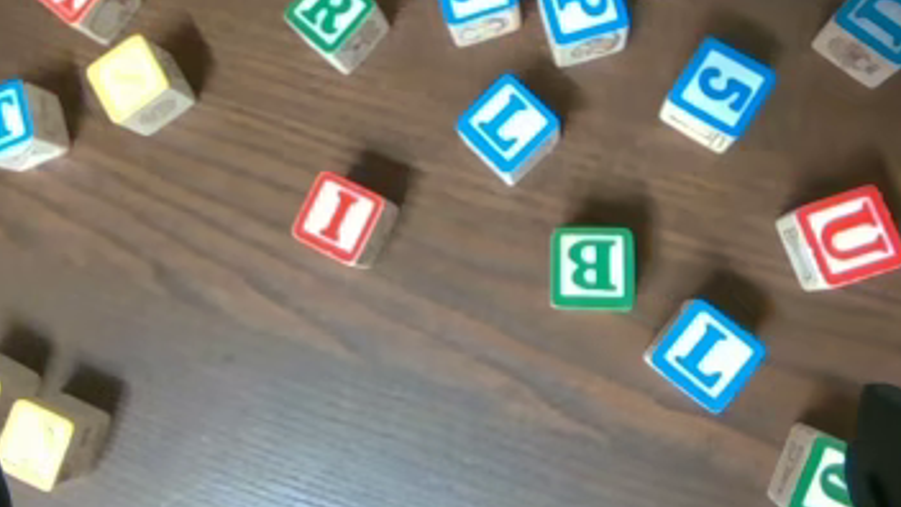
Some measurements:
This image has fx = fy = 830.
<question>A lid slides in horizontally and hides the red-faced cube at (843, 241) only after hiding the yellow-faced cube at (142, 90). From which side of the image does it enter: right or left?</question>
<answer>left</answer>
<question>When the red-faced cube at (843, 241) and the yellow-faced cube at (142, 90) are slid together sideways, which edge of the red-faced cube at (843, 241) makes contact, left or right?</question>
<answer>left</answer>
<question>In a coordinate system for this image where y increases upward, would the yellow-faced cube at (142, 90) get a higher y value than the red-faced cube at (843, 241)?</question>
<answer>yes</answer>
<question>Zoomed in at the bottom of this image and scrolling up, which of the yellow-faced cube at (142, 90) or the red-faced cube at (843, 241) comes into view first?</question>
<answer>the red-faced cube</answer>
